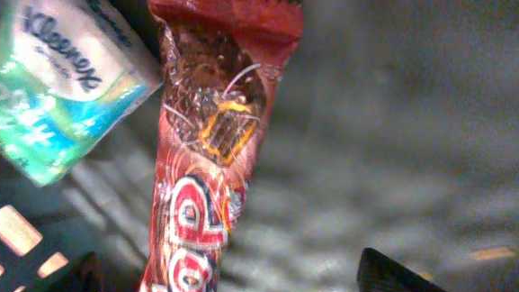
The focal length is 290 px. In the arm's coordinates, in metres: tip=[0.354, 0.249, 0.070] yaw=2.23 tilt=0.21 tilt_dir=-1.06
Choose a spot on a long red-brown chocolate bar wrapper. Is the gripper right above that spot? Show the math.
Long red-brown chocolate bar wrapper: at (229, 39)
Spot straight below the gripper: (245, 211)
Offset right in the picture ≈ -0.006 m
Offset up in the picture ≈ 0.067 m
Picture right, in the arm's axes = (cos(yaw), sin(yaw)) = (cos(2.23), sin(2.23)) = (-0.612, 0.790)
Picture up, in the arm's axes = (-sin(yaw), cos(yaw)) = (-0.790, -0.612)
Move = offset right * picture right + offset up * picture up = -0.006 * (-0.612, 0.790) + 0.067 * (-0.790, -0.612) = (-0.049, -0.046) m
Target = tip + move = (0.354, 0.249) + (-0.049, -0.046) = (0.305, 0.203) m
Length of the move = sqrt((-0.049)^2 + (-0.046)^2) = 0.067 m
Lined up (within 0.02 m)? 0.067 >= 0.02, so no
